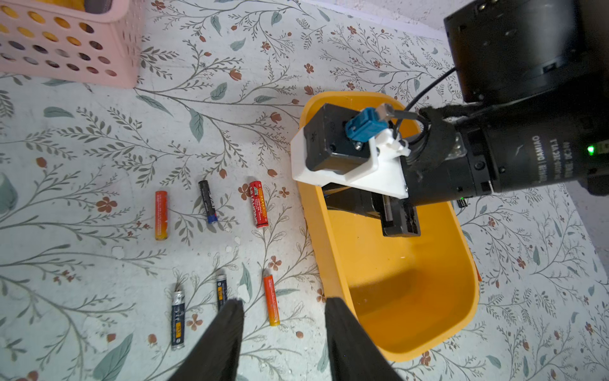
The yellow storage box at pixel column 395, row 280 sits 8.7 inches from the gripper's fingertips.
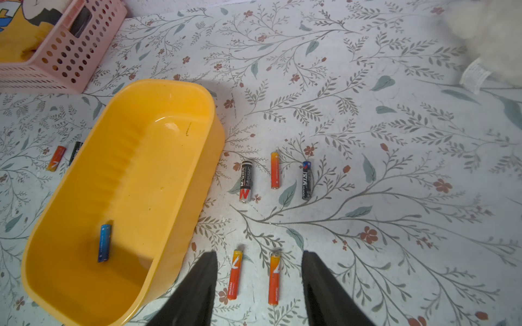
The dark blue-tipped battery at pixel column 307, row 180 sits 5.2 inches from the gripper's fingertips.
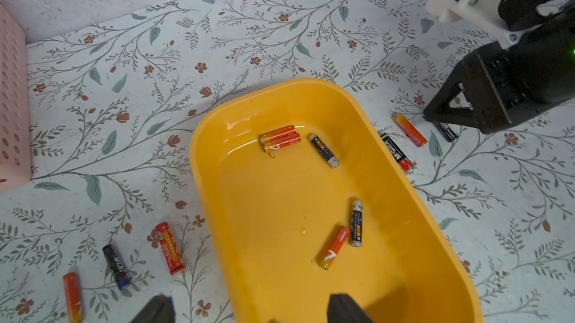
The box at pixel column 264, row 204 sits 6.8 inches from the gripper's fingertips.
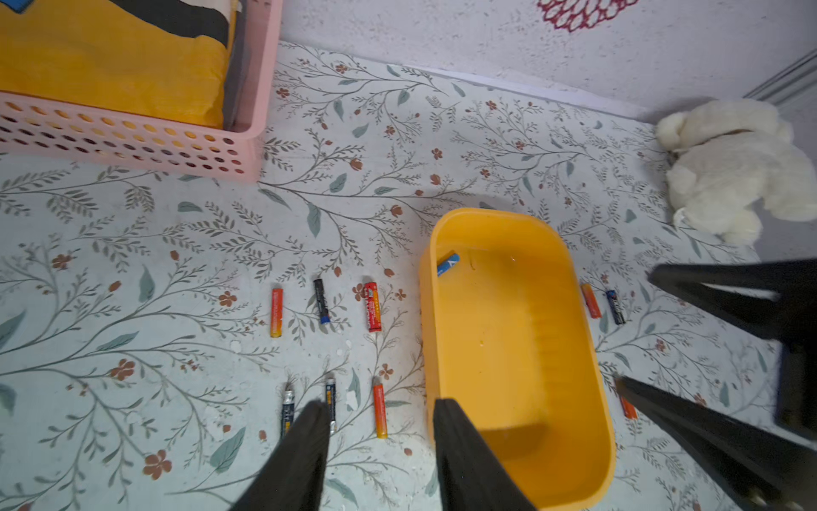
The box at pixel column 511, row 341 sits 10.6 inches from the gripper's fingertips.
